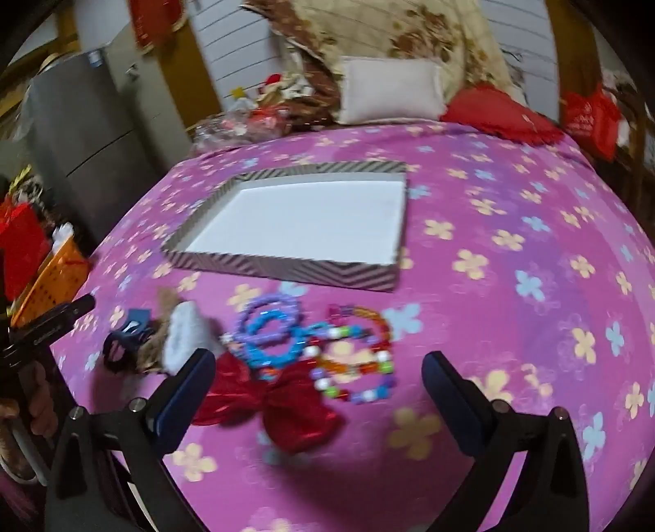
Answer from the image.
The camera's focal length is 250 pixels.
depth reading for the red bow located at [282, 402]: 15 cm
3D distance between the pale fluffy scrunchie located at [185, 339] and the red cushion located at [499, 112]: 87 cm
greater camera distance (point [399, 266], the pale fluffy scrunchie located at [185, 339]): Point [399, 266]
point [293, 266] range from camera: 24 cm
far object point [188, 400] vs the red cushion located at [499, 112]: The red cushion located at [499, 112]
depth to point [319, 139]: 62 cm
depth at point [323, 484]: 13 cm
